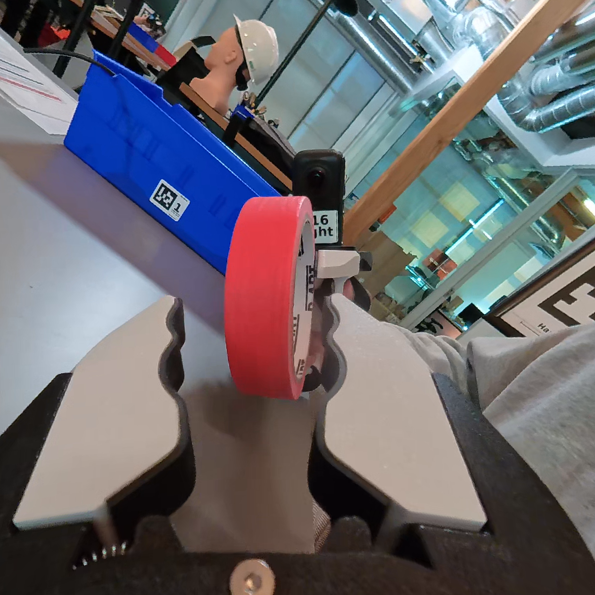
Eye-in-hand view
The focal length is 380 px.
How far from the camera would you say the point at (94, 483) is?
0.060 m.
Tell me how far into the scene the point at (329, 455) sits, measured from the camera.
0.070 m.
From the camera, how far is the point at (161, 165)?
0.419 m.
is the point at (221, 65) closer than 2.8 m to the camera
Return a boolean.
True
